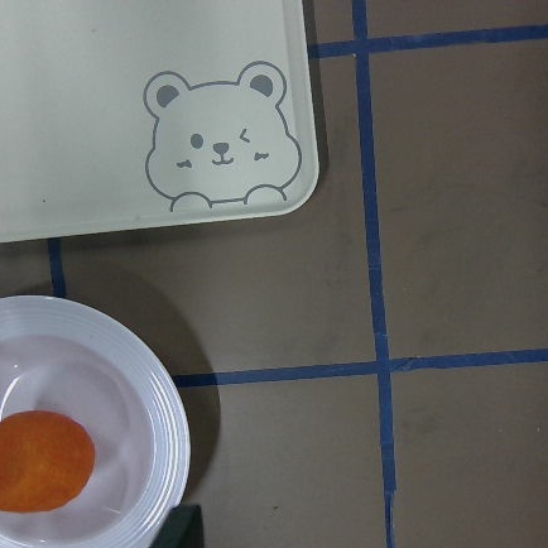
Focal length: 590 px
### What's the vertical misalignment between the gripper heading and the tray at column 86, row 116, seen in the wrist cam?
up by 16 centimetres

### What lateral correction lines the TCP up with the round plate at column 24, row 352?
left by 25 centimetres

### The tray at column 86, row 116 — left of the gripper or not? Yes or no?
yes

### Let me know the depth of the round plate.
about 44 centimetres

